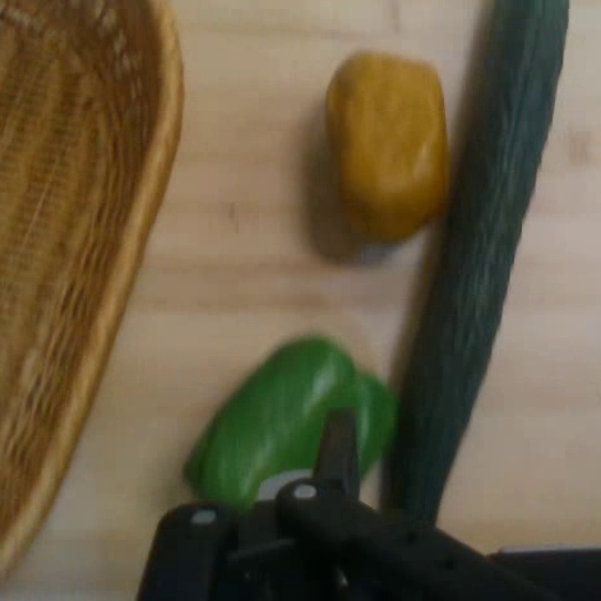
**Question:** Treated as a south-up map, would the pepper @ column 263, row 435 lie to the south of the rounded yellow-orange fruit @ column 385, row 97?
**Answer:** No

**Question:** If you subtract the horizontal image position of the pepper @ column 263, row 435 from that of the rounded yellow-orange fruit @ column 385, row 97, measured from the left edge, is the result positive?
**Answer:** Yes

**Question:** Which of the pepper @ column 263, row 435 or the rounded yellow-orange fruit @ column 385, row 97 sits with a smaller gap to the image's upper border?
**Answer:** The rounded yellow-orange fruit

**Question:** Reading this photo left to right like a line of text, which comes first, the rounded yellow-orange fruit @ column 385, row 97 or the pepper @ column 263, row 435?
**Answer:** The pepper

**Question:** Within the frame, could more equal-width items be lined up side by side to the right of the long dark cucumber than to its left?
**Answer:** No

